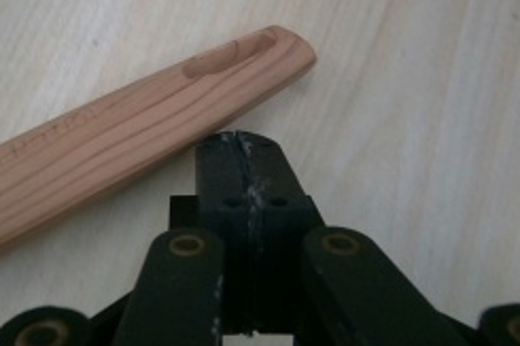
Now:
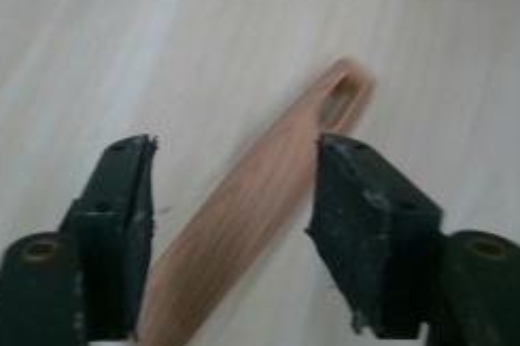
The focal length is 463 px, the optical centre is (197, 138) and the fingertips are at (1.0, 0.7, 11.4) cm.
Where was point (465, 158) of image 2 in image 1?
[361, 79]
